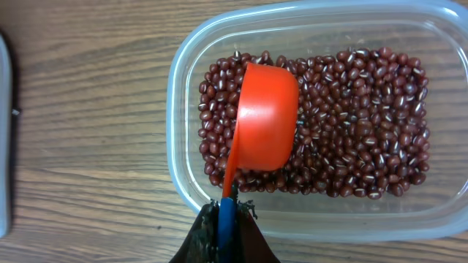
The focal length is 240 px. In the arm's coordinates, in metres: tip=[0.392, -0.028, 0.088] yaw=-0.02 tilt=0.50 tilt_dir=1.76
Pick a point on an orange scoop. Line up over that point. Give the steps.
Orange scoop: at (267, 109)
Where the gripper would land: (242, 189)
Gap right in the picture ≈ 0.014 m
Gap up in the picture ≈ 0.045 m
Picture right, in the arm's axes = (cos(yaw), sin(yaw)) = (cos(-0.02), sin(-0.02)) = (1.000, -0.020)
Picture up, in the arm's axes = (-sin(yaw), cos(yaw)) = (0.020, 1.000)
Move = gap right × picture right + gap up × picture up = 0.014 × (1.000, -0.020) + 0.045 × (0.020, 1.000) = (0.015, 0.045) m
Goal = tip + move = (0.392, -0.028) + (0.015, 0.045) = (0.407, 0.017) m
Distance to move = √(0.015² + 0.045²) = 0.047 m
Lined up already (within 0.02 m)? 0.047 ≥ 0.02, so no
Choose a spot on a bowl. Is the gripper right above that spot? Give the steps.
Bowl: at (304, 28)
Where the gripper would land: (242, 189)
Gap right in the picture ≈ 0.047 m
Gap up in the picture ≈ 0.123 m
Picture right, in the arm's axes = (cos(yaw), sin(yaw)) = (cos(-0.02), sin(-0.02)) = (1.000, -0.020)
Picture up, in the arm's axes = (-sin(yaw), cos(yaw)) = (0.020, 1.000)
Move = gap right × picture right + gap up × picture up = 0.047 × (1.000, -0.020) + 0.123 × (0.020, 1.000) = (0.049, 0.122) m
Goal = tip + move = (0.392, -0.028) + (0.049, 0.122) = (0.441, 0.094) m
Distance to move = √(0.049² + 0.122²) = 0.131 m
Lined up (within 0.02 m)? 0.131 ≥ 0.02, so no
